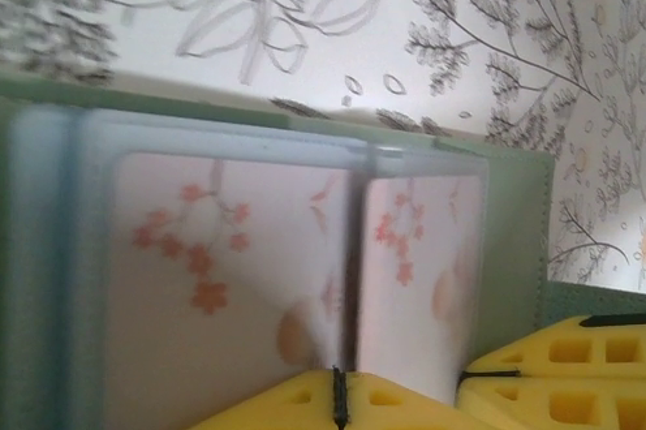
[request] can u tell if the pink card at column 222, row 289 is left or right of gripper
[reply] That's left.
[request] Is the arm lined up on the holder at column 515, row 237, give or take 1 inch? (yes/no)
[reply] no
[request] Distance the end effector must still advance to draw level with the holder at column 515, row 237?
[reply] 64 millimetres more.
